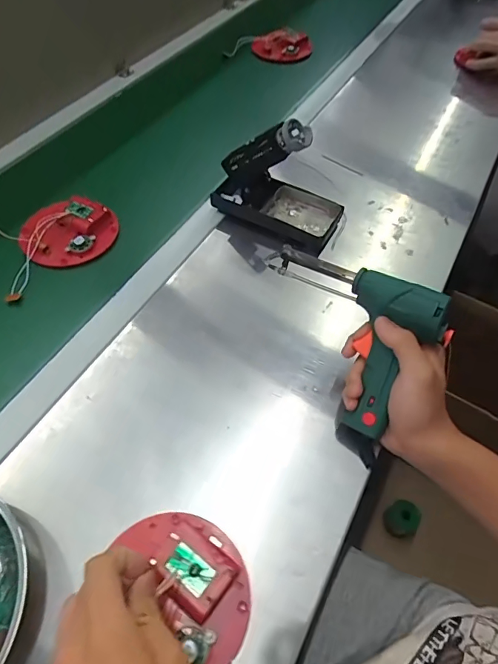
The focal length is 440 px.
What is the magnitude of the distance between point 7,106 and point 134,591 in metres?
1.090

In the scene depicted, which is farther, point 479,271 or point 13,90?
point 479,271

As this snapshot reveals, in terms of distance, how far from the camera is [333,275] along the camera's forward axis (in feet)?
1.445

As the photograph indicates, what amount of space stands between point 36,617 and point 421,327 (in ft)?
1.291

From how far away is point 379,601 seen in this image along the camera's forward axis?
45.5cm

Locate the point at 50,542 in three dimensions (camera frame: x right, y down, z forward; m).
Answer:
(-0.169, 0.179, 0.376)

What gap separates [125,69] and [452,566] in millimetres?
1311

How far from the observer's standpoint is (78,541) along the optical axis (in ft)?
1.235

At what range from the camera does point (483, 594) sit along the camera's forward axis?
3.281ft

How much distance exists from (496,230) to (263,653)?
89.6 cm

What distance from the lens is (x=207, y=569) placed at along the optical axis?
337 millimetres

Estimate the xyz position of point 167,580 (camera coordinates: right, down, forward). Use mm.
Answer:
(-62, 189, 335)

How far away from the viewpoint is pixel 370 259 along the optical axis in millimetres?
578

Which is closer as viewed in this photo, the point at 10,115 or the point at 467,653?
the point at 467,653

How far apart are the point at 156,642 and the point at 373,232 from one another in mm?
520

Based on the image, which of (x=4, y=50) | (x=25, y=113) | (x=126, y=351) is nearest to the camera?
(x=126, y=351)

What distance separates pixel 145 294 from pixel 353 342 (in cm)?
35.6

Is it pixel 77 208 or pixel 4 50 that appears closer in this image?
pixel 77 208

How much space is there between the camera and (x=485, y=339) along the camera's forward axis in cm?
108.7

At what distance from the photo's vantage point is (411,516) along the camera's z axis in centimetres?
103.0

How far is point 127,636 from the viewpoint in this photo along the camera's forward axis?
25.7cm

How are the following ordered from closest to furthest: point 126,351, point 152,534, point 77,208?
1. point 152,534
2. point 126,351
3. point 77,208

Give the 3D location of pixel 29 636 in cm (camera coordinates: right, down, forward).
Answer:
(-16.8, 23.3, 33.7)
